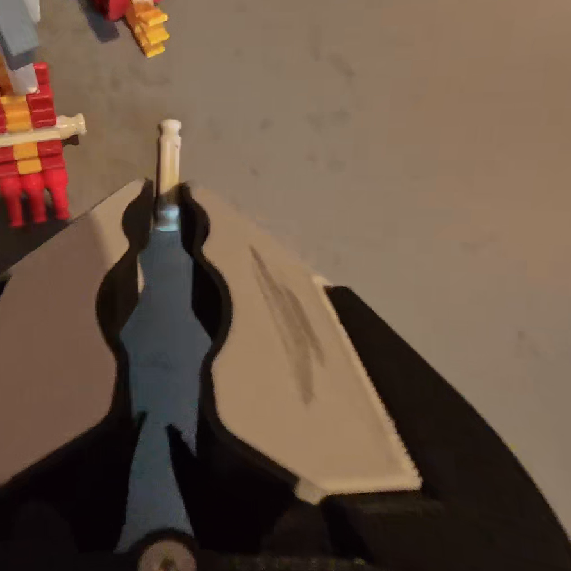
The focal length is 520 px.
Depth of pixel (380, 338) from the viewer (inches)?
about 3.6 inches
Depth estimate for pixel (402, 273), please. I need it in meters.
about 0.176 meters
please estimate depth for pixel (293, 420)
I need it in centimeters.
about 7.5 centimeters
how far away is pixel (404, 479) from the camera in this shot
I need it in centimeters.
about 7.1 centimeters
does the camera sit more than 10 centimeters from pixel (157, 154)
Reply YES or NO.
YES
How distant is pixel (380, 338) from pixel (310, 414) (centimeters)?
about 2.1 centimeters
